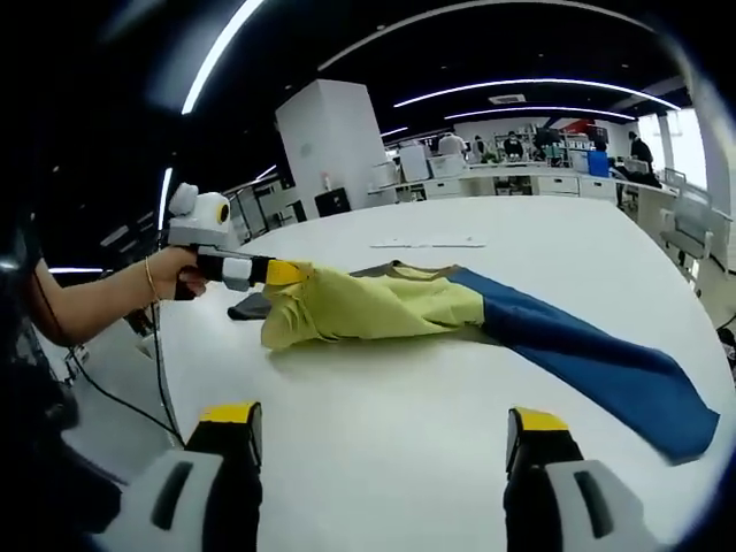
Checking: how far is the point at (221,372) from my camera right now? -> Roughly 30 cm.
Which is closer to the camera if you compare the point at (228,305) and the point at (307,175)? -> The point at (228,305) is nearer.
Is the distance from the camera to the point at (441,194) smaller than the distance from the camera to the point at (395,358)? Yes or no? -> no
distance camera the point at (347,169) -> Estimated at 256 cm.
depth from camera for the point at (363,135) -> Somewhere near 269 cm.
